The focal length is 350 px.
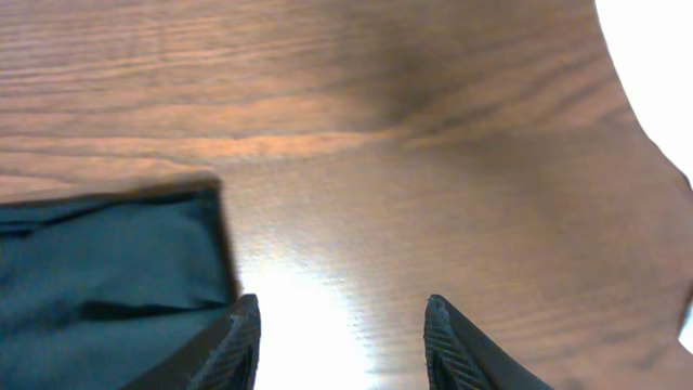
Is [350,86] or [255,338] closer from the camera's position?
[255,338]

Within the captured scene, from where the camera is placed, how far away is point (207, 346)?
0.067 meters

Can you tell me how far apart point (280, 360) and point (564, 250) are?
219 mm

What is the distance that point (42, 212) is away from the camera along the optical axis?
0.254m

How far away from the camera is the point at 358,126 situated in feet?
0.831

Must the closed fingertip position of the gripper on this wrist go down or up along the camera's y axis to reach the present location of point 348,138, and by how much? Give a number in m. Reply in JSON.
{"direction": "up", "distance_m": 0.075}

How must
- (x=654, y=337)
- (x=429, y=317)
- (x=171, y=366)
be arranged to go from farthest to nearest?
(x=654, y=337)
(x=429, y=317)
(x=171, y=366)

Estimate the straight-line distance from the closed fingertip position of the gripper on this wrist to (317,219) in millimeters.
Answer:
160

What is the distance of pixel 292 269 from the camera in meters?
0.253

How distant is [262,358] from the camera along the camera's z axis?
0.828 ft

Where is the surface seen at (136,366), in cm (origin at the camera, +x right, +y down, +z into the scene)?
(-14.6, 12.2, 24.6)

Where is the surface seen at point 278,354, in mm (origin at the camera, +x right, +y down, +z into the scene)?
(-46, 116, 252)

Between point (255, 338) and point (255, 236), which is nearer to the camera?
point (255, 338)

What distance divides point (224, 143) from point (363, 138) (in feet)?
0.329

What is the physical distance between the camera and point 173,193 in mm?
254

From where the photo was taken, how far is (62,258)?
0.819ft

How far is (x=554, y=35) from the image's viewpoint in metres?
0.252

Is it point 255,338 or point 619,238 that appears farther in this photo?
point 619,238

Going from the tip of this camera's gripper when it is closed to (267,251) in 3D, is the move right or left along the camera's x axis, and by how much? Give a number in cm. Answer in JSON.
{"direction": "left", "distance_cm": 5.4}

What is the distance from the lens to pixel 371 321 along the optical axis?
0.252 m

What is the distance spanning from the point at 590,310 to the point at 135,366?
327 mm

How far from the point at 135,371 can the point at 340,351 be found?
0.476ft

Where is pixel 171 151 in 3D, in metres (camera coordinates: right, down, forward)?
(-0.125, -0.031, 0.255)

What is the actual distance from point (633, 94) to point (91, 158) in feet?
1.300

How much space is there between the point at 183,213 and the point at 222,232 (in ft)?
0.100

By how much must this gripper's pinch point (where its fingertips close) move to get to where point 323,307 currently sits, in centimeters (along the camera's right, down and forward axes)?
(-1.4, 4.7, 15.8)

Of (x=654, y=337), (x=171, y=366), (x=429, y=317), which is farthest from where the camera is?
(x=654, y=337)
